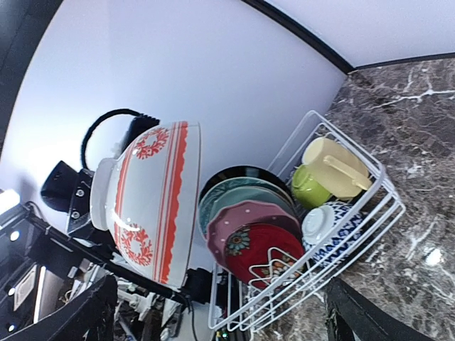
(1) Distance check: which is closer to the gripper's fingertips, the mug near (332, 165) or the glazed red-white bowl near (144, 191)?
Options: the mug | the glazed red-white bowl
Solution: the glazed red-white bowl
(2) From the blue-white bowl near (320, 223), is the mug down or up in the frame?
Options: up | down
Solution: up
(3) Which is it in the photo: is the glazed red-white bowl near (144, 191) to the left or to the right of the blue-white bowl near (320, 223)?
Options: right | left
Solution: left
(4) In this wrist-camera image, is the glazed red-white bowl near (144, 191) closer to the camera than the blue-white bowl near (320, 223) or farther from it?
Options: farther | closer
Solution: closer
